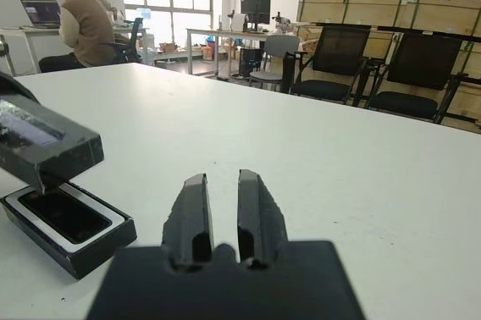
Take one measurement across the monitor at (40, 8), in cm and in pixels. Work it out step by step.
Real size: about 20.8 cm
Endpoints: (40, 0), (40, 23)
Size in the image = 23 - 0 = 23 px
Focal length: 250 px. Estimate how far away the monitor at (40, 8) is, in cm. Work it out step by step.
Depth = focal length * real size / size in the image = 250 * 20.8 / 23 = 226.1 cm
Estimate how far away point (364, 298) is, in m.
0.165
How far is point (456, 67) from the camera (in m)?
1.899
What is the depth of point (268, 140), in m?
0.375
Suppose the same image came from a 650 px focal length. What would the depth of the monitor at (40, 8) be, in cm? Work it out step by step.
Depth = focal length * real size / size in the image = 650 * 20.8 / 23 = 587.8 cm
